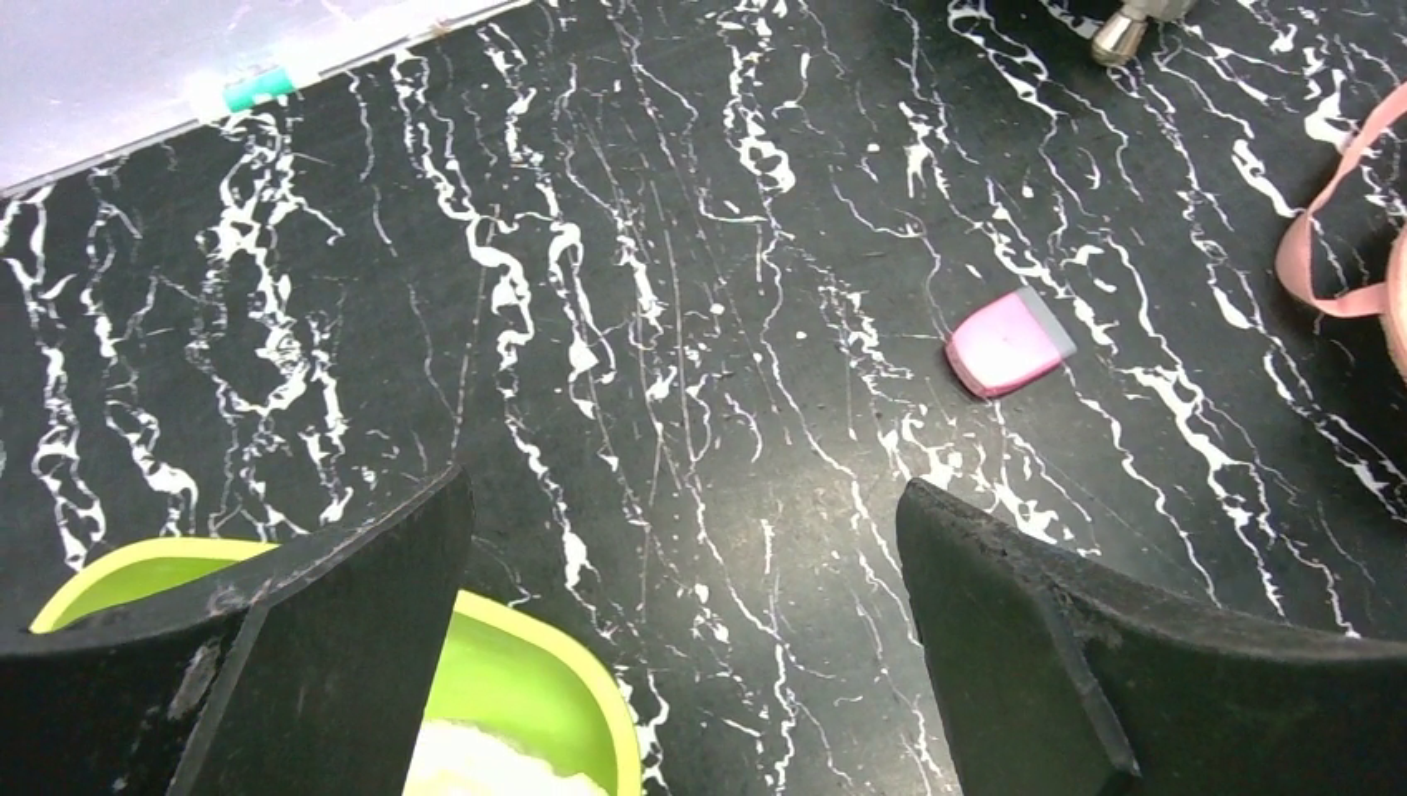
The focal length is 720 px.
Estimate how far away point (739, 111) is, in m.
0.434
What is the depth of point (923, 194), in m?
0.408
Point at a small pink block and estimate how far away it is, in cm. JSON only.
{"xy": [1009, 347], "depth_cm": 35.8}
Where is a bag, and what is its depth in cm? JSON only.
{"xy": [1379, 299], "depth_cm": 33.5}
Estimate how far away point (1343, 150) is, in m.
0.393
